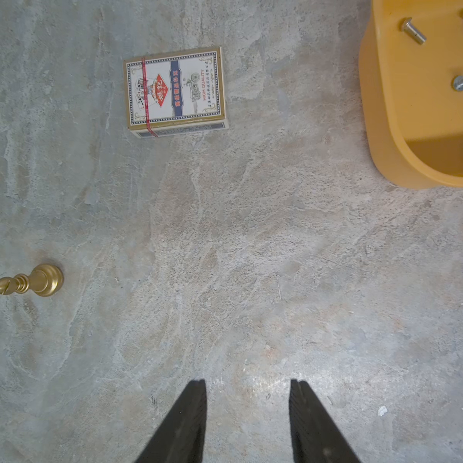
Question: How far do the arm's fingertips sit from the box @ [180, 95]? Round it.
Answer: 0.22 m, roughly.

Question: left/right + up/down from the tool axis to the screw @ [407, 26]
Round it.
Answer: Just 0.13 m to the right and 0.14 m up.

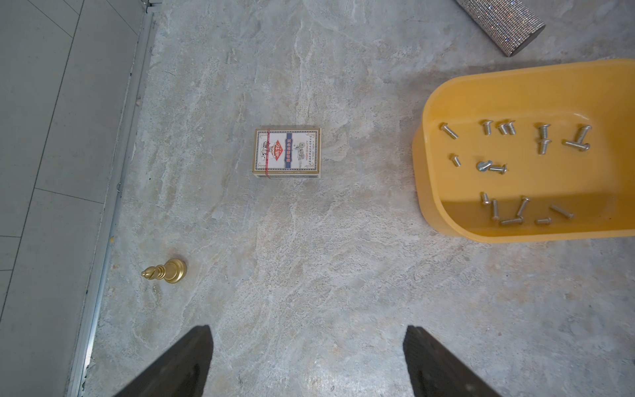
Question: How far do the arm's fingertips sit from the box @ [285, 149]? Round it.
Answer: 0.22 m, roughly.

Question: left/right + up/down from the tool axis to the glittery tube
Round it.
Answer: Just 0.24 m to the right and 0.16 m up.

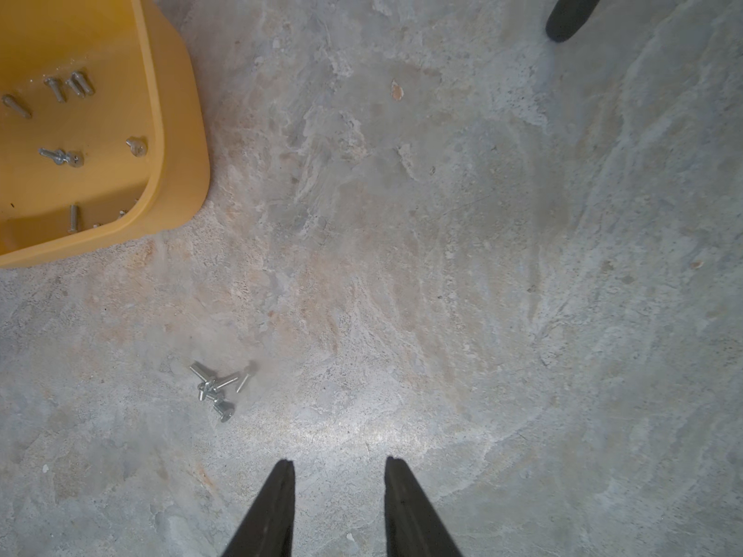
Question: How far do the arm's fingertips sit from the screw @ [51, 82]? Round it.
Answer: 0.36 m, roughly.

